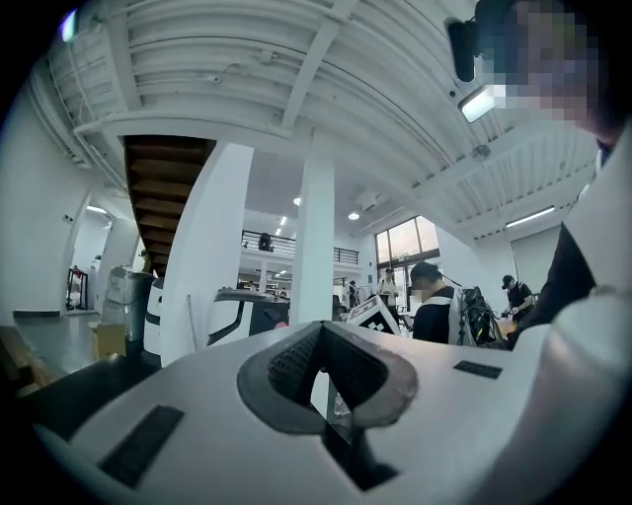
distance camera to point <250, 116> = 99.7 cm
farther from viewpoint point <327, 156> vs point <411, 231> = Point <411, 231>
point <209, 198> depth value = 112.0 cm
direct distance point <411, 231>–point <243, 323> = 682.4 cm
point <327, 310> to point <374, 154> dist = 173.8 cm
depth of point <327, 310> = 89.9 cm
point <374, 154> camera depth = 152.2 cm
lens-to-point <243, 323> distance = 107.0 cm
